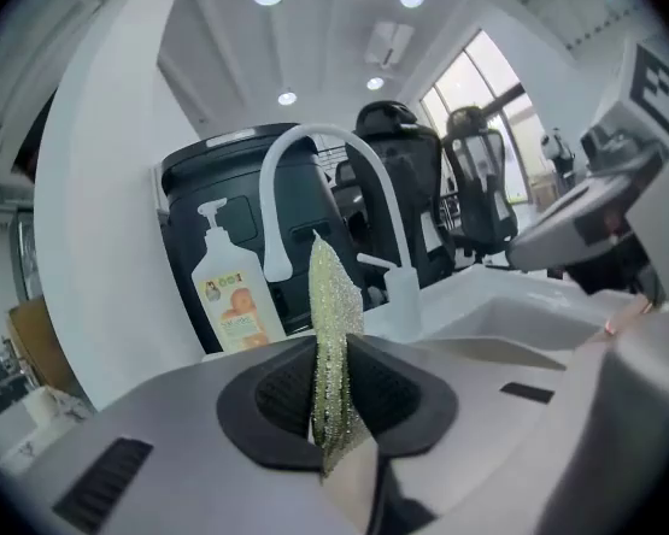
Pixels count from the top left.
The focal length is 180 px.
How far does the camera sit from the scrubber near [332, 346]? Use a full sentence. The estimated depth of the scrubber near [332, 346] from the camera is 9.8 cm.
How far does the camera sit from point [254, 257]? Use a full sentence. Judging by eye, point [254, 257] is 28.3 cm from the camera.
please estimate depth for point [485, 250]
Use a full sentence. Point [485, 250] has a depth from the camera of 89.8 cm.
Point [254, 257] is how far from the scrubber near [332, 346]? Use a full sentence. The distance separating the scrubber near [332, 346] and point [254, 257] is roughly 23.4 cm.
